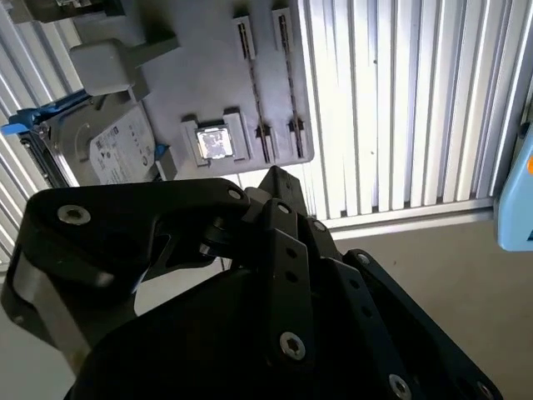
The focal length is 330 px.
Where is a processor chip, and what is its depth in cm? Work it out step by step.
Location: (213, 137)
Edge pixels: (198, 146), (230, 139)
Span in the image = sqrt((230 - 198)**2 + (146 - 139)**2) = 33 px
Actual span ~ 3.6 cm
Depth = focal length * actual span / span in the image = 330 * 3.6 / 33 = 36.0 cm
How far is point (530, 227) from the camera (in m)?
0.38
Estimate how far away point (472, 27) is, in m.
0.31
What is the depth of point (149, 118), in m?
0.35
